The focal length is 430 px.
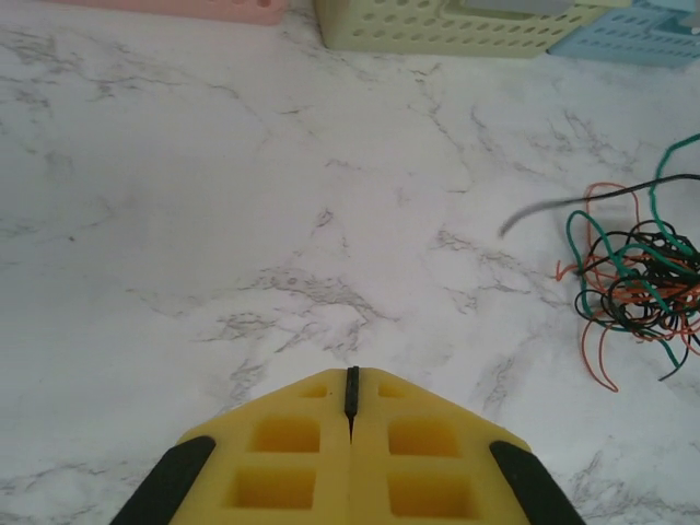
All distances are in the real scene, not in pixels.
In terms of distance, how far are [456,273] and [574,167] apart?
0.158 metres

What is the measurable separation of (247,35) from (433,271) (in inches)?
7.58

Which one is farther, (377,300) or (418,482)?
(377,300)

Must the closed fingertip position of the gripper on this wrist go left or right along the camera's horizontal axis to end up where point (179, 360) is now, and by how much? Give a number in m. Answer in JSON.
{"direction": "left", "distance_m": 0.088}

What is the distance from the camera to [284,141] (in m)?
0.263

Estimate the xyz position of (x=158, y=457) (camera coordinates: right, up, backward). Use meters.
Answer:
(-0.094, -0.097, -0.208)

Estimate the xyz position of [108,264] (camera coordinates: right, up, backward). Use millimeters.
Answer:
(-122, -1, -215)

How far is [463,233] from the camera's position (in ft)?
0.986

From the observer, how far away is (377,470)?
5.8cm

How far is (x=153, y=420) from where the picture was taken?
8.29 inches

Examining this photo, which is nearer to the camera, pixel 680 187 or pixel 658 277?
pixel 658 277

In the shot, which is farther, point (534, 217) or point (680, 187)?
point (680, 187)

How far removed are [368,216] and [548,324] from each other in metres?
0.160

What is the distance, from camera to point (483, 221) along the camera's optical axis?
0.309 m

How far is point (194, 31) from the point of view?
0.832ft

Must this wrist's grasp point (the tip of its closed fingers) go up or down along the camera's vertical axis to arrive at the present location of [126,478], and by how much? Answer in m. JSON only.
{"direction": "down", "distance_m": 0.074}

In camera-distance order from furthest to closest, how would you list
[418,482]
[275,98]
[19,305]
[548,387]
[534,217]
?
[534,217] → [548,387] → [275,98] → [19,305] → [418,482]

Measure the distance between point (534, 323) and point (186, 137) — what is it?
0.264m

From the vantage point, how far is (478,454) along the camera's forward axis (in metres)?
0.062

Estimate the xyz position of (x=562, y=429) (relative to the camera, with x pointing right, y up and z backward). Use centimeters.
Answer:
(15.3, -12.0, -30.2)

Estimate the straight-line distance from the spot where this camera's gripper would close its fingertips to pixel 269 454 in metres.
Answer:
0.036

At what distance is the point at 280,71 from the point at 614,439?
35.6 centimetres

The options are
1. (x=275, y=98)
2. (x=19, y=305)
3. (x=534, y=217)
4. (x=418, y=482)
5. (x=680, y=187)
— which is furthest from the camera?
(x=680, y=187)

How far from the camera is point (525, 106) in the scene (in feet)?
1.137

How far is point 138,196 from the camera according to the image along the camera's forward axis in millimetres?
226

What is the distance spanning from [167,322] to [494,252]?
0.221 meters

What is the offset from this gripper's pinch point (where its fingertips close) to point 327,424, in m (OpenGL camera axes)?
(-0.004, 0.003, 0.026)
